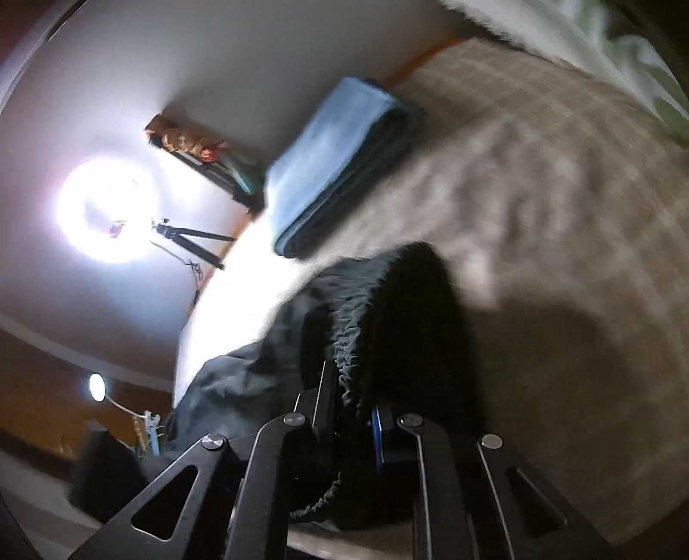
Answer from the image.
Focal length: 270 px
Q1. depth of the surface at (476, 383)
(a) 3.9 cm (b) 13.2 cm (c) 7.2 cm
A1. (b) 13.2 cm

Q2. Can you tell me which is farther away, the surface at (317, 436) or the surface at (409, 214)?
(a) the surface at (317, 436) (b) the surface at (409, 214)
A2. (b) the surface at (409, 214)

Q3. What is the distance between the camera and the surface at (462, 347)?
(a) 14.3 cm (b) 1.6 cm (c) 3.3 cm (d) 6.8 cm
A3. (a) 14.3 cm

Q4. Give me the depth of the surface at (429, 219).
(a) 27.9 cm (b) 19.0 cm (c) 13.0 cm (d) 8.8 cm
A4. (b) 19.0 cm

